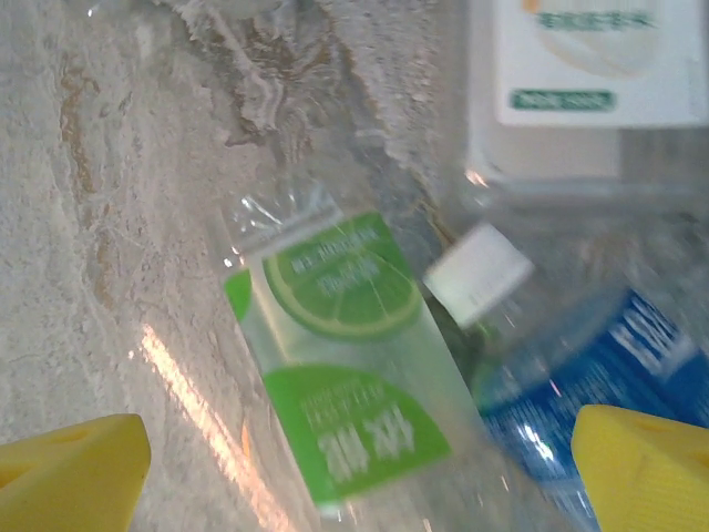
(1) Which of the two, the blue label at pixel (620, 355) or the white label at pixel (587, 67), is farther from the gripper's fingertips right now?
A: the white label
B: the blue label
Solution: A
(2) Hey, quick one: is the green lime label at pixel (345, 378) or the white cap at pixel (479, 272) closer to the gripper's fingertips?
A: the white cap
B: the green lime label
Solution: B
